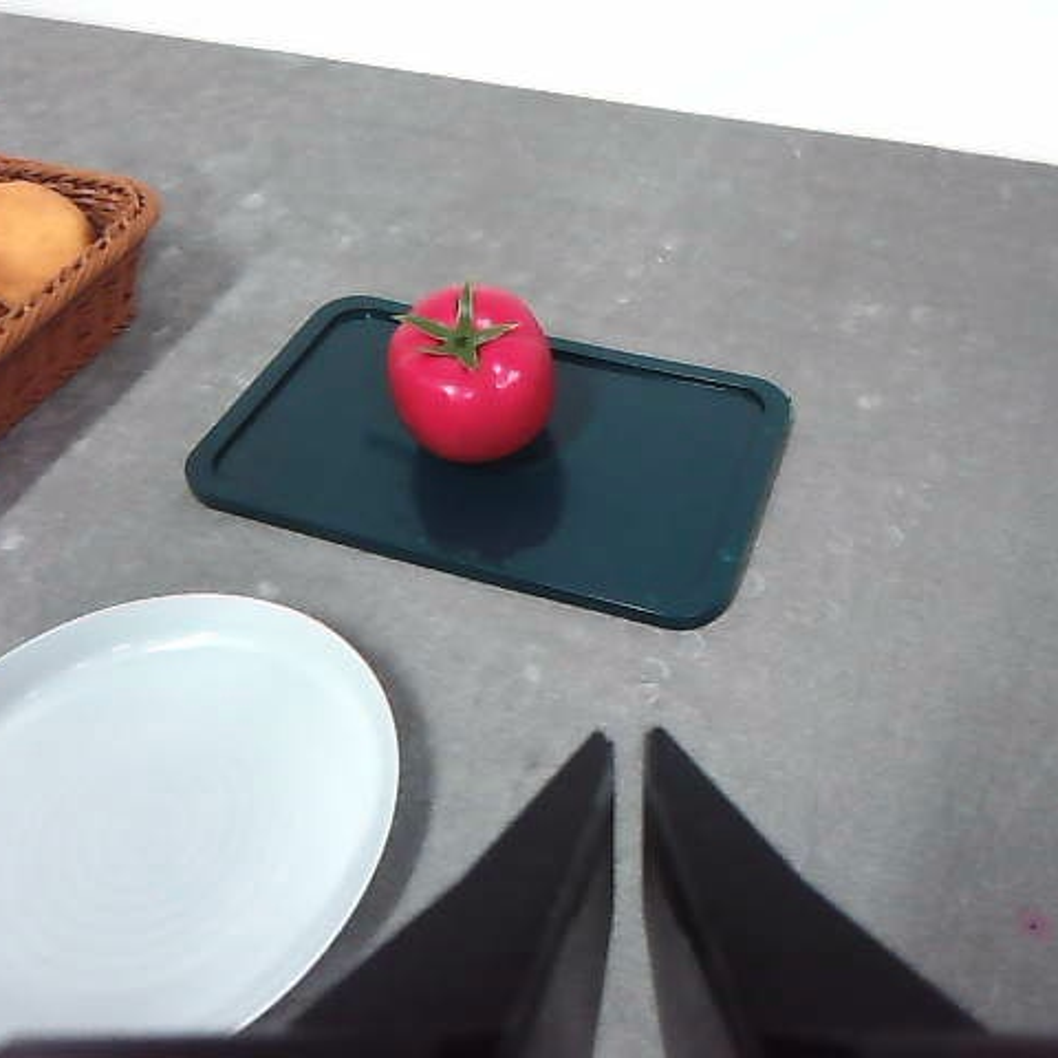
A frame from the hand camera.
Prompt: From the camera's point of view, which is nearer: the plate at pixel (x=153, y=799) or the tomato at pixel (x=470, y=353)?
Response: The plate.

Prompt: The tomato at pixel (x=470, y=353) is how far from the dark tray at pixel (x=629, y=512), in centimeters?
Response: Approx. 10.0 cm.

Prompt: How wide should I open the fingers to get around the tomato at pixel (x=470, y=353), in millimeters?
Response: Approx. 72 mm.

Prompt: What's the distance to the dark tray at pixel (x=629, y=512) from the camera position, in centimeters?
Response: Approx. 45.4 cm.

